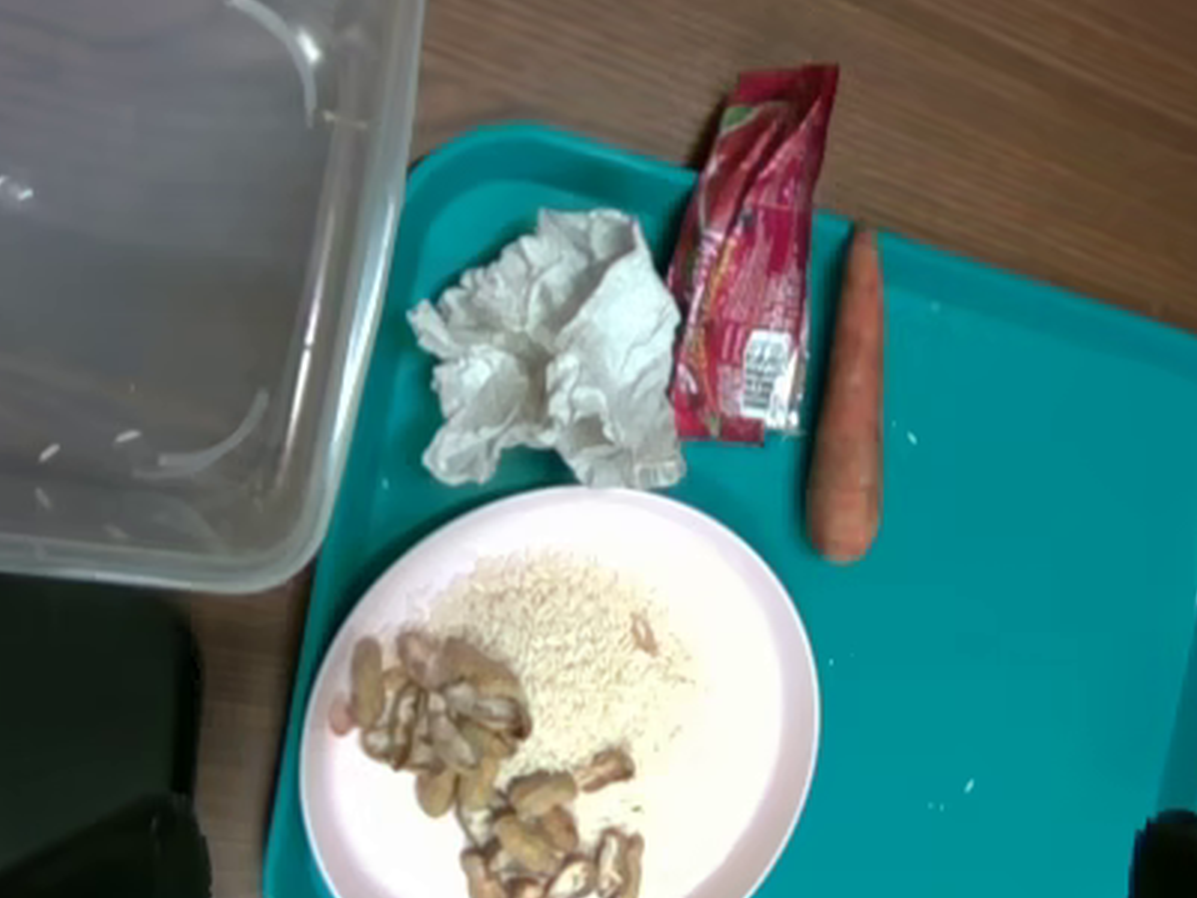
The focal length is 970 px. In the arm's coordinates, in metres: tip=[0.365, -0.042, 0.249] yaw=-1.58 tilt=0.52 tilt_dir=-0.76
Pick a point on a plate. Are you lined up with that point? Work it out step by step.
Plate: pixel (386, 854)
Where the gripper would land: (399, 541)
Offset right in the picture ≈ -0.006 m
Offset up in the picture ≈ -0.109 m
Picture right, in the arm's axes = (cos(yaw), sin(yaw)) = (cos(-1.58), sin(-1.58)) = (-0.009, -1.000)
Picture up, in the arm's axes = (-sin(yaw), cos(yaw)) = (1.000, -0.009)
Move = offset right × picture right + offset up × picture up = -0.006 × (-0.009, -1.000) + (-0.109) × (1.000, -0.009) = (-0.109, 0.007) m
New position = tip + move = (0.365, -0.042) + (-0.109, 0.007) = (0.256, -0.035) m
Length of the move = √((-0.109)² + 0.007²) = 0.109 m
Lined up (within 0.02 m)? 0.109 ≥ 0.02, so no
